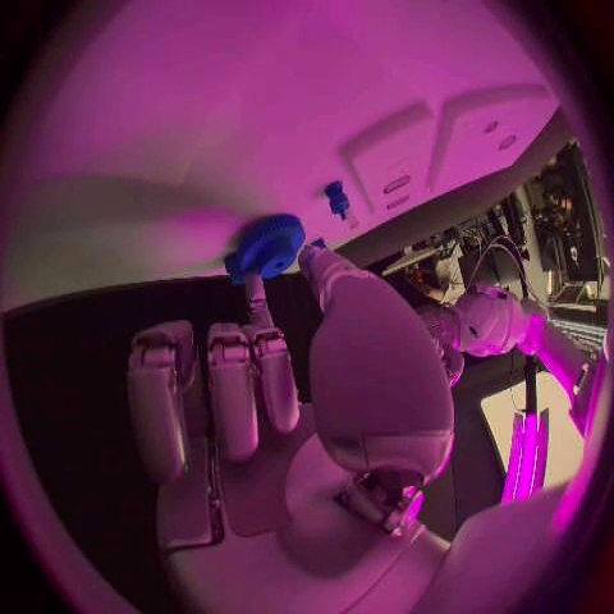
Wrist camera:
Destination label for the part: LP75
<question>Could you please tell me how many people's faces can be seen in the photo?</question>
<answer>None are visible.</answer>
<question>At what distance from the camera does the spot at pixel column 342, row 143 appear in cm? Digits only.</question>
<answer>7.5</answer>
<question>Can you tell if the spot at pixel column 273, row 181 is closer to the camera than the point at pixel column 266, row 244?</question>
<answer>yep</answer>
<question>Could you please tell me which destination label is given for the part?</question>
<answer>The destination label given for the part is LP75.</answer>
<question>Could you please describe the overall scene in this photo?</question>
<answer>A robotic hand with jointed fingers reaches towards a round blue part with a ridged edge, beside a large pale surface. The view is circular with dark corners, and much of it is tinted pink or purple. Another robotic arm and some cluttered equipment are visible on the right.</answer>
